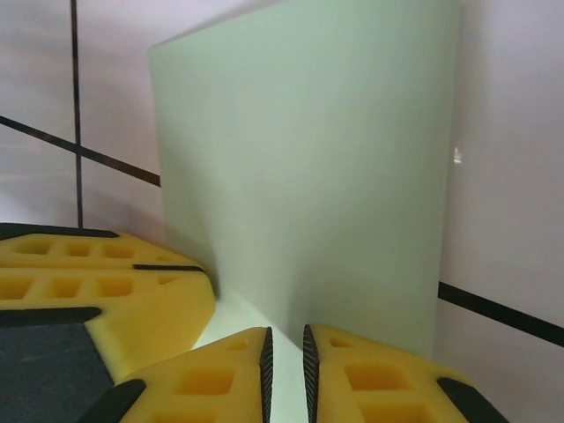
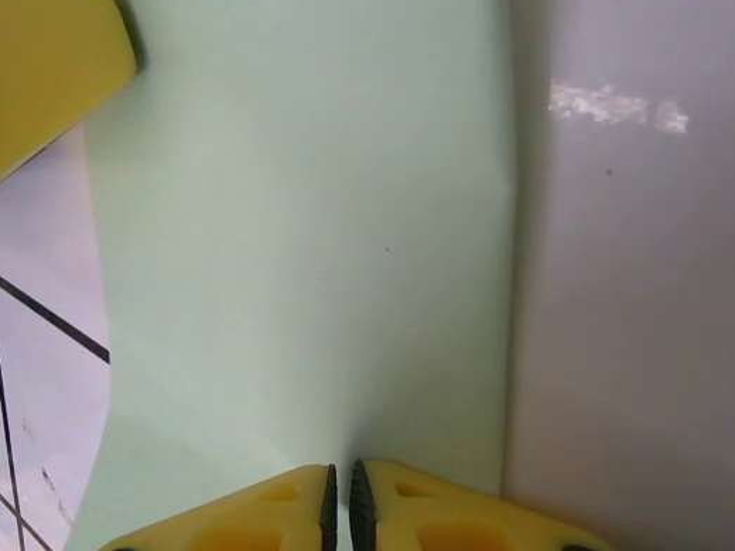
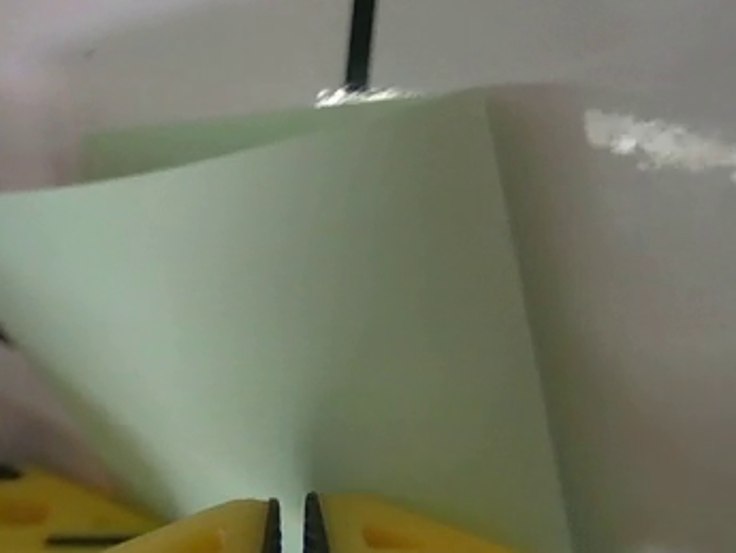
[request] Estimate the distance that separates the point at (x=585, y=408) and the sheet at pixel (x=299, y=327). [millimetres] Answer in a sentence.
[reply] I'd say 38 millimeters.
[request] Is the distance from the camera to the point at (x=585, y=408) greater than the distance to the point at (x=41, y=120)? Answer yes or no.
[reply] No
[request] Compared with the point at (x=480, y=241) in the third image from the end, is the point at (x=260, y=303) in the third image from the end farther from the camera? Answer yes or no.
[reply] Yes
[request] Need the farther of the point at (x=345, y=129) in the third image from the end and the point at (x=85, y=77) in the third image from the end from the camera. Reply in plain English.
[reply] The point at (x=85, y=77) in the third image from the end, by depth.
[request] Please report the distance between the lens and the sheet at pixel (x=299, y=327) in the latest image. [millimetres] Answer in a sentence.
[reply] It's 116 millimeters away.
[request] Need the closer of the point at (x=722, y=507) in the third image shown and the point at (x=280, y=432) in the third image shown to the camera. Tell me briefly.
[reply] Closer: the point at (x=722, y=507) in the third image shown
